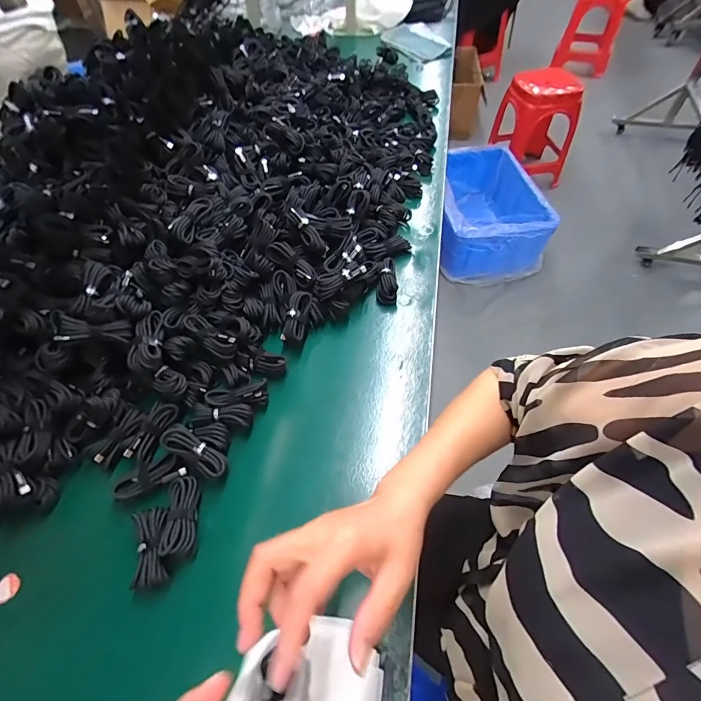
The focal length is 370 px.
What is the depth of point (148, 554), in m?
0.364
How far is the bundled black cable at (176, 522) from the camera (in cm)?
38.9
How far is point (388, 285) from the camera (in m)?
0.553
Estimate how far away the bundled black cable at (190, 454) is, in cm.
41.1
